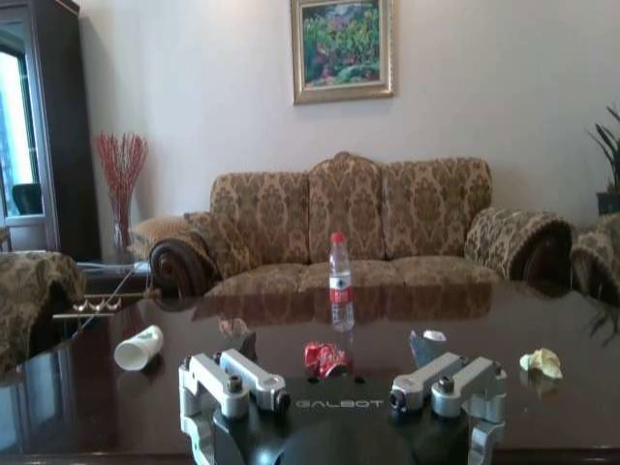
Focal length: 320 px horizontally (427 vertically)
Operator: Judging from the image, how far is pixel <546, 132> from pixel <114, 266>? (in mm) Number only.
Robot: 3230
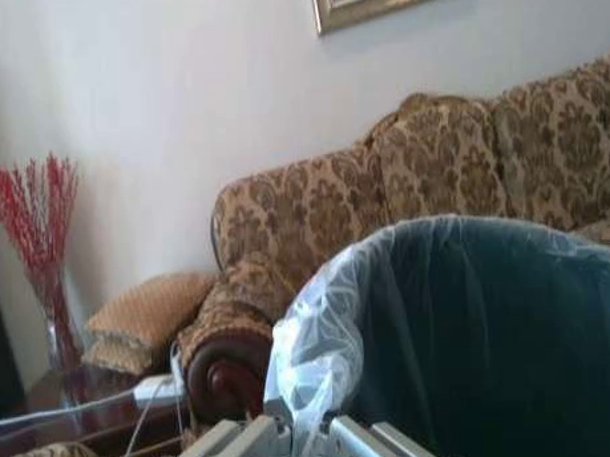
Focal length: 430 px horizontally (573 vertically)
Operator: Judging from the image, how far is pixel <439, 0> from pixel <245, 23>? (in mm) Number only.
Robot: 952
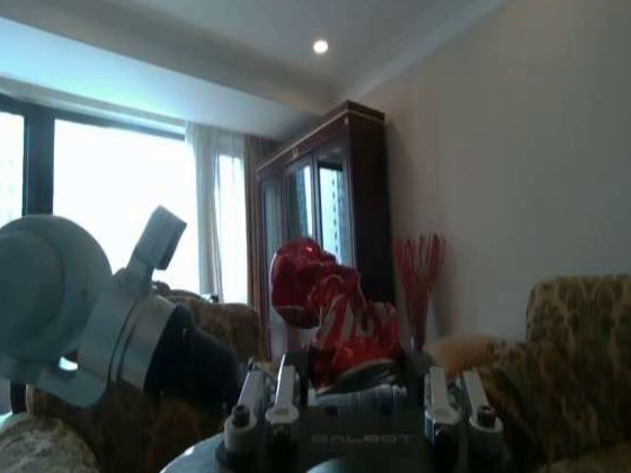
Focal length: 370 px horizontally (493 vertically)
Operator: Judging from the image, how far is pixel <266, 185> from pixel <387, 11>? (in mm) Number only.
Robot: 1821
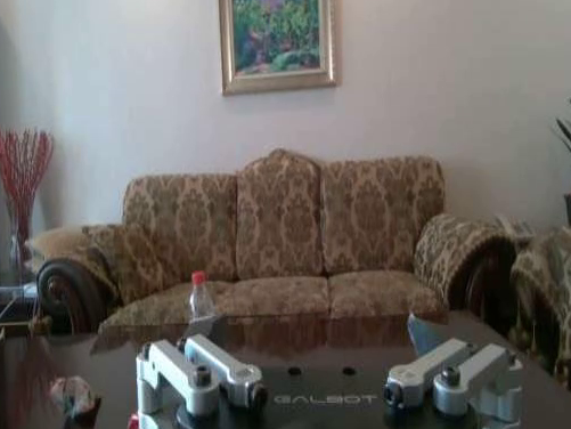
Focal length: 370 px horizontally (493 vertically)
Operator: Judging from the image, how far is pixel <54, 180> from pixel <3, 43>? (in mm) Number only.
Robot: 855
